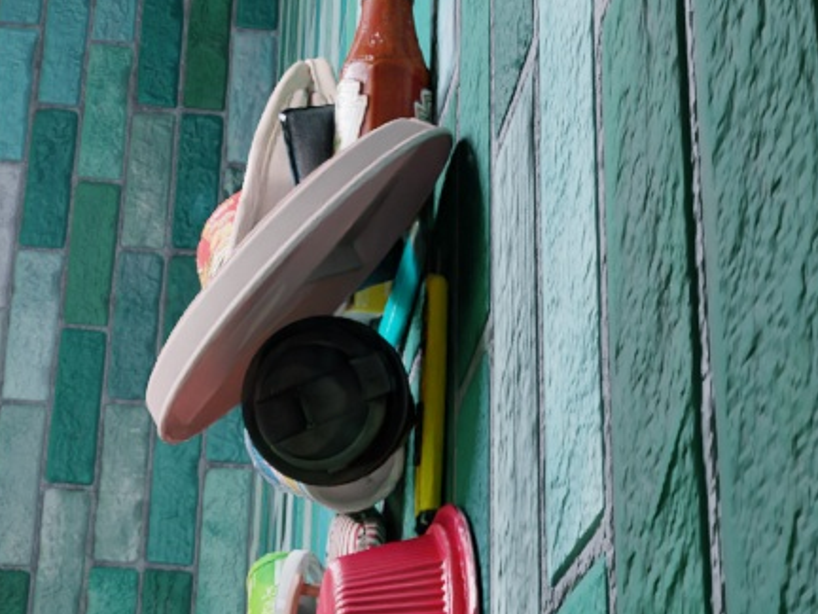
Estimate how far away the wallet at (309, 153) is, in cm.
109.5
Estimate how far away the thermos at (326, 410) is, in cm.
97.8
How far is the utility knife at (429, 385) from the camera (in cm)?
93.4
